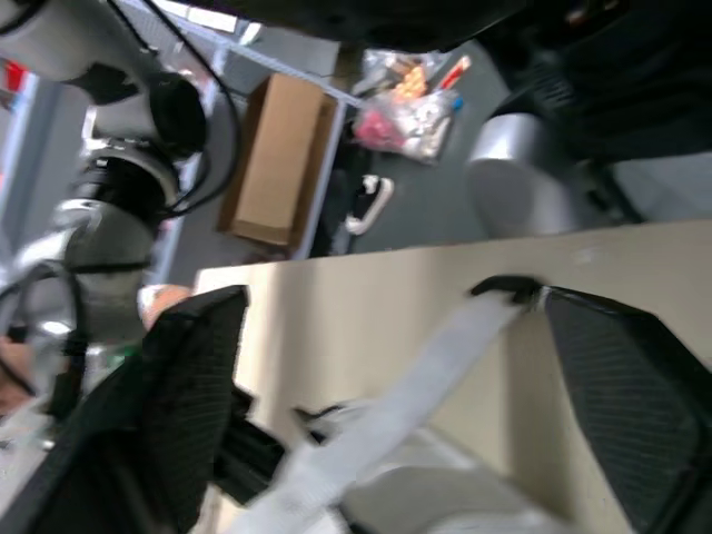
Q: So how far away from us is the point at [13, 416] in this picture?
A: Approximately 161 mm.
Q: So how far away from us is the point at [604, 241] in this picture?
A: Approximately 131 mm.
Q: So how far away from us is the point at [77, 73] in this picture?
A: Approximately 262 mm.
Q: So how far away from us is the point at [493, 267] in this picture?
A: Approximately 166 mm.
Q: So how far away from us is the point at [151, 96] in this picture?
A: Approximately 284 mm.
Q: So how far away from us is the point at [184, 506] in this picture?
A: Approximately 68 mm.
